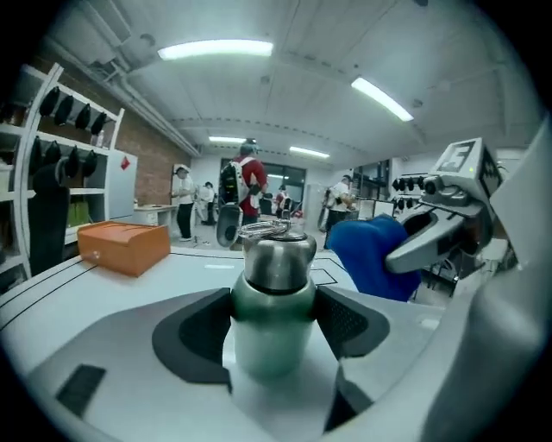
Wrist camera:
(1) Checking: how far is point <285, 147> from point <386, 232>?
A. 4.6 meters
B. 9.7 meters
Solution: A
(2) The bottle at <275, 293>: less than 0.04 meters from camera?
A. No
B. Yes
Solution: A
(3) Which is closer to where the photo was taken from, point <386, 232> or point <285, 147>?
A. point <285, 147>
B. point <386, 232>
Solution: B
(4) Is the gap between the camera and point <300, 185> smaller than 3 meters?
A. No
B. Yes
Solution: A
